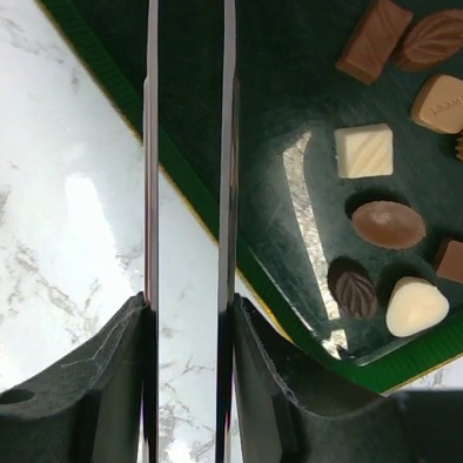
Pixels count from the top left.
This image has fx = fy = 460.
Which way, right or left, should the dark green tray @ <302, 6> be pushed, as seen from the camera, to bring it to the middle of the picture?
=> left
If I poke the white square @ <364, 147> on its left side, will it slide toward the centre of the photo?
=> no
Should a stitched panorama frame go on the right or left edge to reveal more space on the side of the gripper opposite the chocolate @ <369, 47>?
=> left
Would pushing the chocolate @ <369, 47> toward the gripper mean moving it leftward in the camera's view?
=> yes
